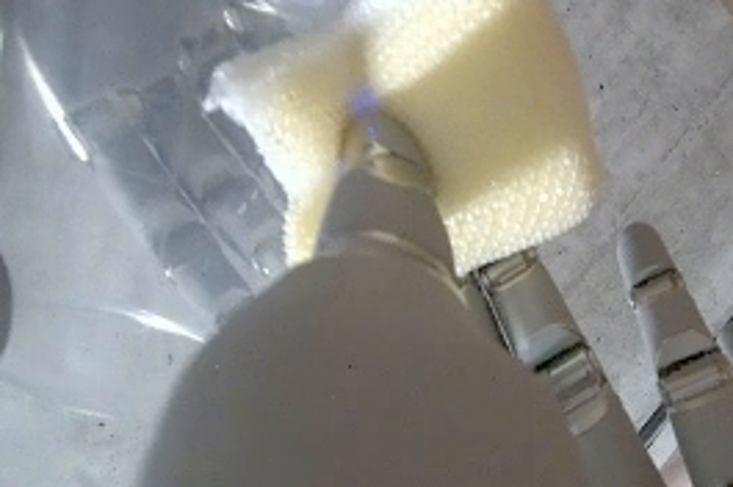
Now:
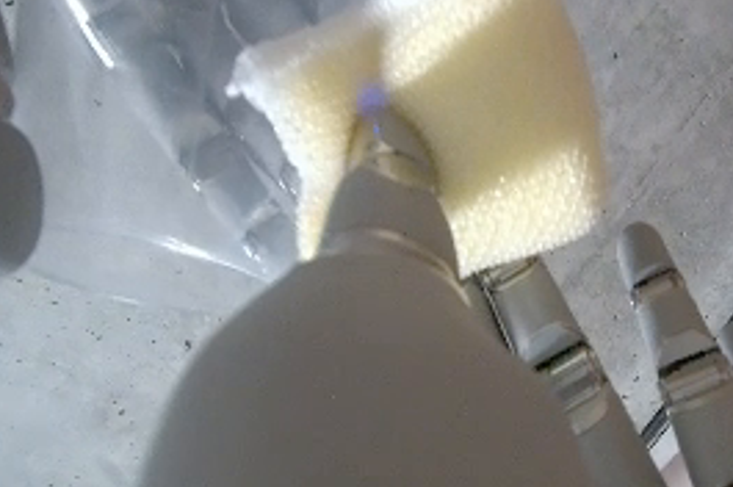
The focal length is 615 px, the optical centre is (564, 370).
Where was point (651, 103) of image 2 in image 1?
[635, 134]
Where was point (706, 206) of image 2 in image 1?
[688, 233]
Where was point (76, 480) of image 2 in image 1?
out of view
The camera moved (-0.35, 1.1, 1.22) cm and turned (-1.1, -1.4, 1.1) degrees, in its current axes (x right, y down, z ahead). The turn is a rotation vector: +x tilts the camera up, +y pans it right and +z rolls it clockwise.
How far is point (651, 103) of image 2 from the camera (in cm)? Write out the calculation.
Match in image 1: (635, 134)
Lens distortion: small, but non-square pixels can throw off triangulation
Depth ≈ 74.9 cm
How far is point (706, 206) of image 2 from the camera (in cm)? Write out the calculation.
Match in image 1: (688, 233)
Lens distortion: small, but non-square pixels can throw off triangulation
Depth ≈ 83.1 cm
